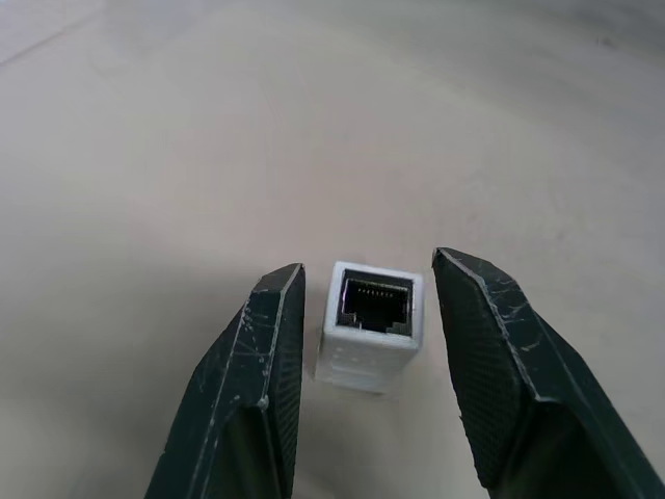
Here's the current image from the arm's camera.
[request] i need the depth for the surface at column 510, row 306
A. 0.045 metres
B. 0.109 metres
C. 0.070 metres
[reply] C
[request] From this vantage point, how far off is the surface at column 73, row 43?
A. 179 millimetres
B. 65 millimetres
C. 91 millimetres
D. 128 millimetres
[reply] A
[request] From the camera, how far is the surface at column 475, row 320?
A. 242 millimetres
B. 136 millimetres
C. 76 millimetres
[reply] C
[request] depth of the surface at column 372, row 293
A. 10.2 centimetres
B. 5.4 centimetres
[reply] A
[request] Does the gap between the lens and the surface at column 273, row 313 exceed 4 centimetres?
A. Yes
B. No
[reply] A
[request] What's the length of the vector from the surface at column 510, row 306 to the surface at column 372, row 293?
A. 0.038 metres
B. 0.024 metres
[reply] A
